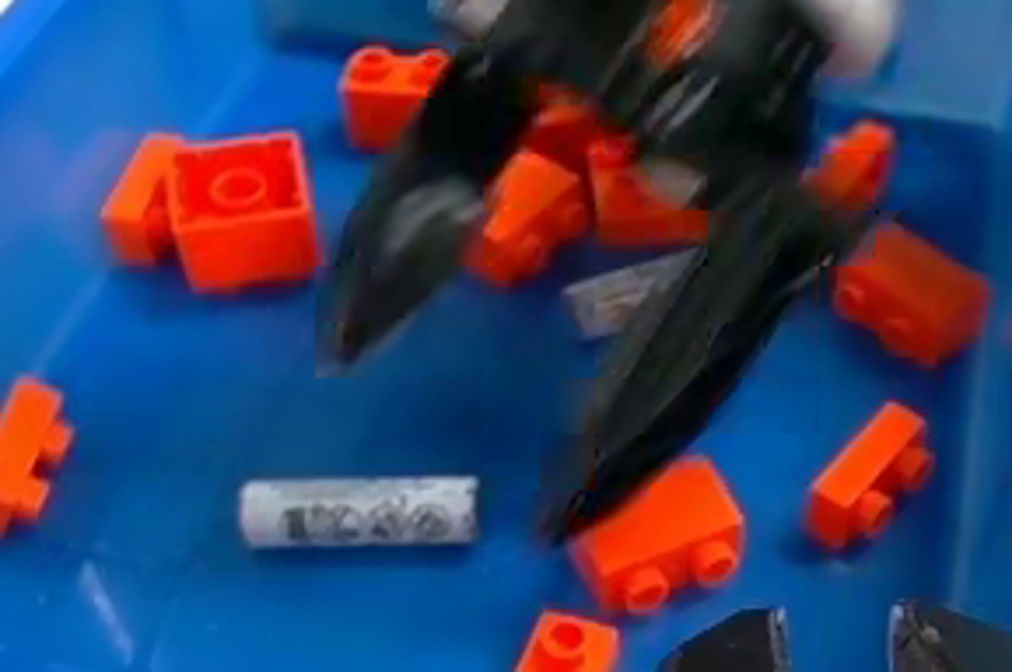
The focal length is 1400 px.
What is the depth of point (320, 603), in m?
0.267
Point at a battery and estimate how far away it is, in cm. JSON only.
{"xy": [362, 512], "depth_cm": 26.8}
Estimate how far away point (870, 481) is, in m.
0.272
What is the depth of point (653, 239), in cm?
33.3
